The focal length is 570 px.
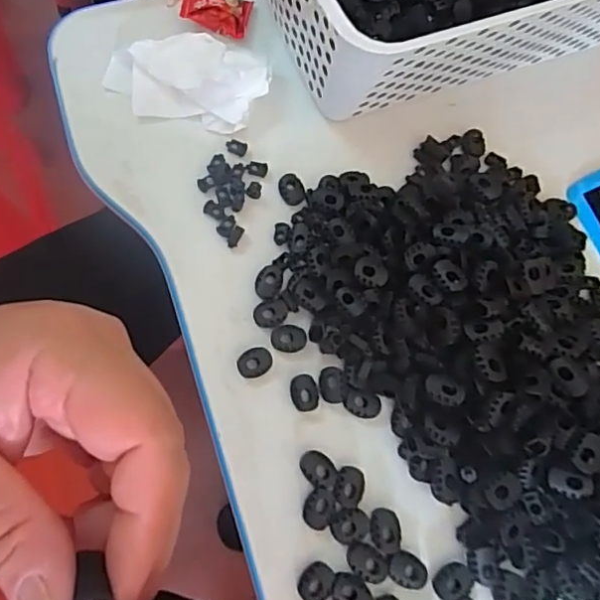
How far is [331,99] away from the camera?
39.8cm

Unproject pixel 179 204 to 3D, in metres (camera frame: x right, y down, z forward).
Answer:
(-0.086, -0.069, 0.384)

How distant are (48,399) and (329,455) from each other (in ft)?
0.809

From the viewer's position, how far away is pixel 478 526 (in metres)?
0.377

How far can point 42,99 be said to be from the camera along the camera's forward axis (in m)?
0.949

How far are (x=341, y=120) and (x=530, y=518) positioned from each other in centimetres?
27.4

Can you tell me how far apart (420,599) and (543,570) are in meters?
0.071

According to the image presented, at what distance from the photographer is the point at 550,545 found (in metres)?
0.376

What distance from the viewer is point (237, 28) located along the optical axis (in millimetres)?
417

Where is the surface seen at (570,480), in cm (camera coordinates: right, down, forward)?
(14.5, 9.3, 37.0)

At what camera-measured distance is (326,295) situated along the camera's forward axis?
37.6cm

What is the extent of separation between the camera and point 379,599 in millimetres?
360

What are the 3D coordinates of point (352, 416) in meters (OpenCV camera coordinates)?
(0.027, 0.067, 0.383)

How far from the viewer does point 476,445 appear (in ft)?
1.199

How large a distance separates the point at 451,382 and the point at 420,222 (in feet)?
0.338

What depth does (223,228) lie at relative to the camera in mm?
385
